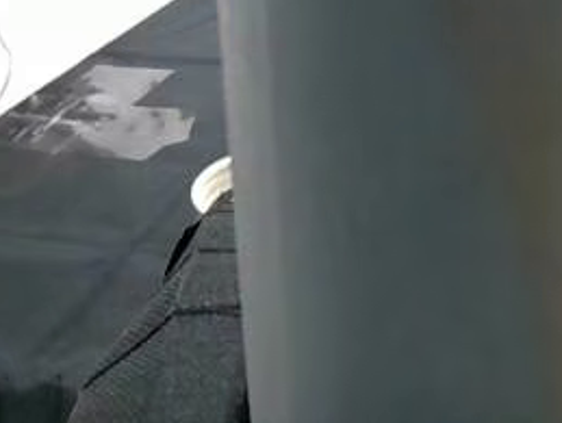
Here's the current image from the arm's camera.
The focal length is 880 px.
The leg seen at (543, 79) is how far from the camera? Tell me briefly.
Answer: 5.3 cm, roughly.
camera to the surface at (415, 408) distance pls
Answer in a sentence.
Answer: It's 5.9 cm away.
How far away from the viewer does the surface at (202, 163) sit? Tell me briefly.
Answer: About 49.6 cm from the camera.
